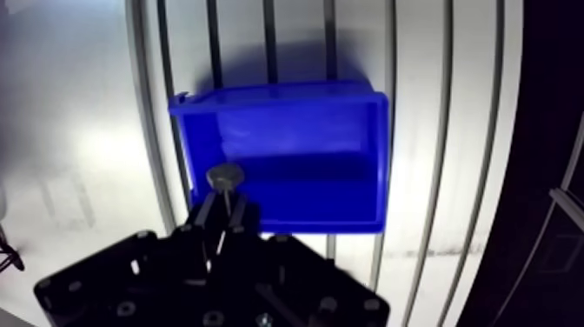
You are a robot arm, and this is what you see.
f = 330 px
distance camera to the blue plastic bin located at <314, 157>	30 cm
